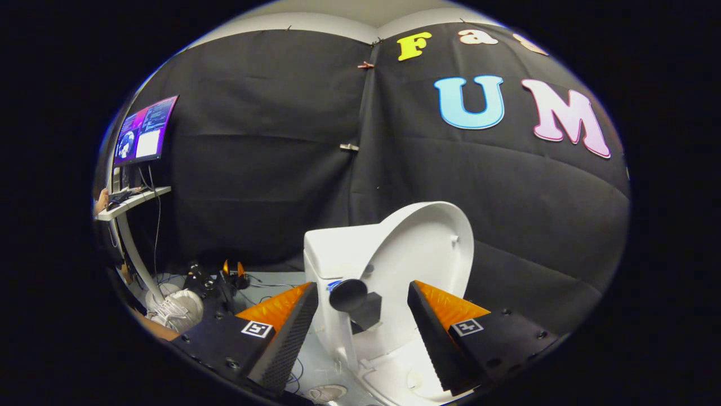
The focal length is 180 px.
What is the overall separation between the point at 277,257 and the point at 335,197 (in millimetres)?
585

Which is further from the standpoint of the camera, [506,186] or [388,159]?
[388,159]

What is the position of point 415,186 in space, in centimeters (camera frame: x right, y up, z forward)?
(25.3, 13.3, 88.0)

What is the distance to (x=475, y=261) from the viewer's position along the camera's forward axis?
58.9cm

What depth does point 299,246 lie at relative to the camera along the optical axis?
1100 millimetres

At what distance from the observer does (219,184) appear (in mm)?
772

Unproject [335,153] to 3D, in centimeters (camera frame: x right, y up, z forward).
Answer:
(-17.1, 39.1, 105.3)

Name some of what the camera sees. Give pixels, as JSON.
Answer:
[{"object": "toilet lid", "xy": [428, 248]}, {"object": "tank", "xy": [332, 248]}, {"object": "bowl", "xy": [388, 361]}, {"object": "dark round knob", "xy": [348, 295]}]

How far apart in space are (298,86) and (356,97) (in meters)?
0.399

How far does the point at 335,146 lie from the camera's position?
103.9cm

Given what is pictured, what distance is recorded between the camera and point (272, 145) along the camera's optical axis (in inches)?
33.90

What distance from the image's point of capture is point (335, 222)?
1163mm

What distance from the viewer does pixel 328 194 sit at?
1113 millimetres

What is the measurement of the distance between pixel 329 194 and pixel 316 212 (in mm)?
152

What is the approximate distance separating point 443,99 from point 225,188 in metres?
1.229

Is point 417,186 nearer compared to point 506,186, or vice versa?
point 506,186

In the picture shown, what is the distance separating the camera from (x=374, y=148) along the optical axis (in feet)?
3.472

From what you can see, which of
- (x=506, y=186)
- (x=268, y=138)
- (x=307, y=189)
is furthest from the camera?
(x=307, y=189)
